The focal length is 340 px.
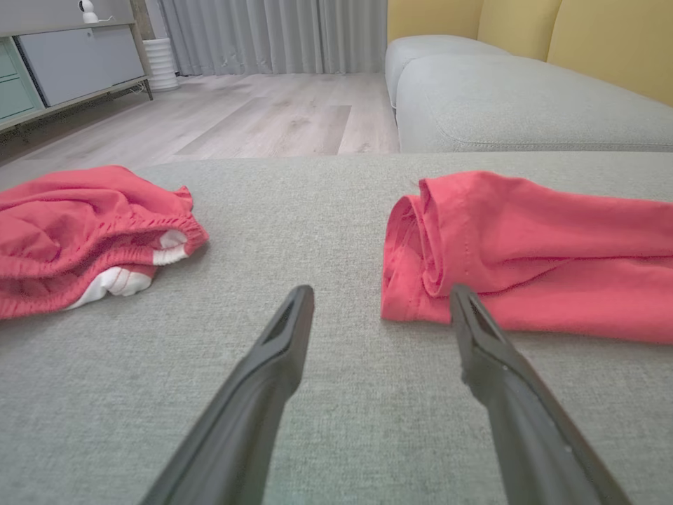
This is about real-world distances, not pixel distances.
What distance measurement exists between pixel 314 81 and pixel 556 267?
327.0 cm

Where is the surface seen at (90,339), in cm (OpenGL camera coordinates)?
(-12.7, -4.6, -18.9)

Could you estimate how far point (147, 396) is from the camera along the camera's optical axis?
0.520 ft

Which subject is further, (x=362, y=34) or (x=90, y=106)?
(x=362, y=34)

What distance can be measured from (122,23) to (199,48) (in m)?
1.225

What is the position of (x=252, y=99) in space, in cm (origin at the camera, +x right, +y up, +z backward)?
(-57.6, 105.5, -250.1)

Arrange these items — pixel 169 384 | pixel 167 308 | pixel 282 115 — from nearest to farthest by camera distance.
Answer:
pixel 169 384 < pixel 167 308 < pixel 282 115

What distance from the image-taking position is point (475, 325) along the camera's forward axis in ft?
0.268

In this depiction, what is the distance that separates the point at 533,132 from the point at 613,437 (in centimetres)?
55.1

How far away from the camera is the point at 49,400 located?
16.3cm

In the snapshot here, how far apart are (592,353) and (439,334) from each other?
72mm

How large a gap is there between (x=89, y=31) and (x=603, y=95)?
2561 millimetres

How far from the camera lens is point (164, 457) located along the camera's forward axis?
0.137 m

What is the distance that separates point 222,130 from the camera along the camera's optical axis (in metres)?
1.896

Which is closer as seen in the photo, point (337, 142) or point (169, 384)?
point (169, 384)

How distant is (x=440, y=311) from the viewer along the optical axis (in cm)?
16.1

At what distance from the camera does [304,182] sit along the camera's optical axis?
327mm

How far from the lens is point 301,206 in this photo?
0.283 meters

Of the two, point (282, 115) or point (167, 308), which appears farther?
point (282, 115)

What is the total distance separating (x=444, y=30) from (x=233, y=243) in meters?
2.748

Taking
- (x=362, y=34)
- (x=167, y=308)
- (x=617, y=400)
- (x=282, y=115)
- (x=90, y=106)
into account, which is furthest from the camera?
(x=362, y=34)

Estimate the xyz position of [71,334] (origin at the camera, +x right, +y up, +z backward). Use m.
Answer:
(-0.140, -0.044, -0.194)

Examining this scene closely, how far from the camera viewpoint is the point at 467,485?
11.5 centimetres
